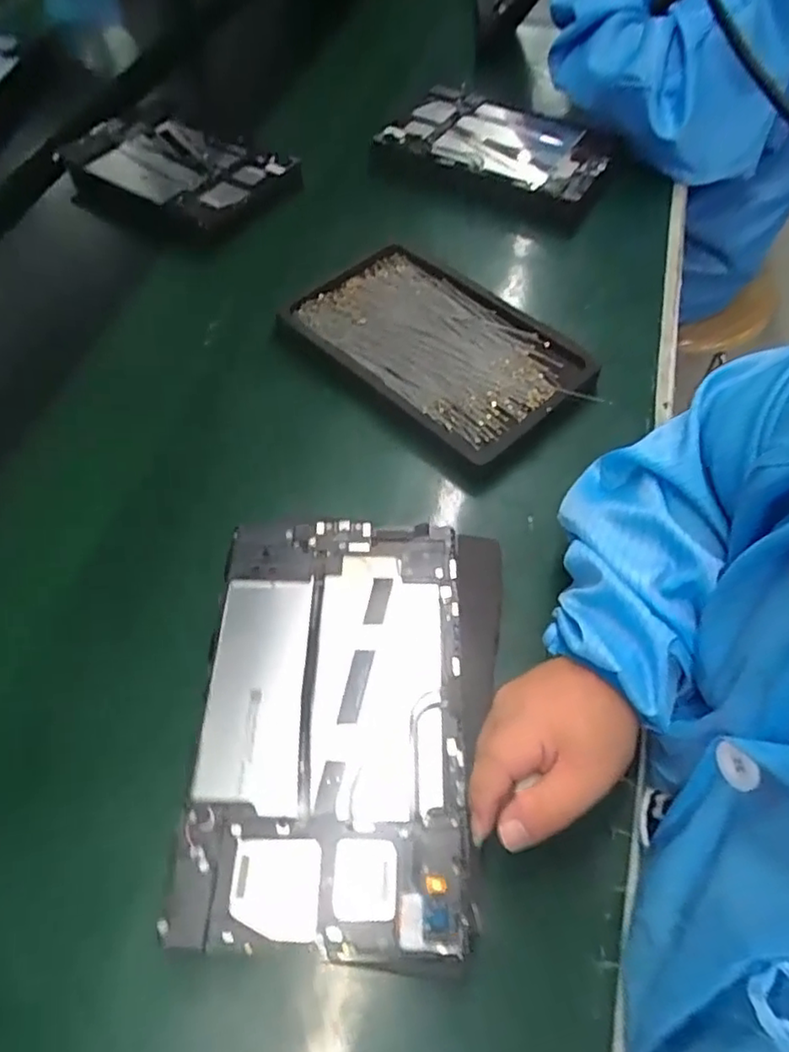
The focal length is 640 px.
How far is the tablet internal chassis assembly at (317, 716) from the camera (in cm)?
36.8
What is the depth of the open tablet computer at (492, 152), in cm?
71.5
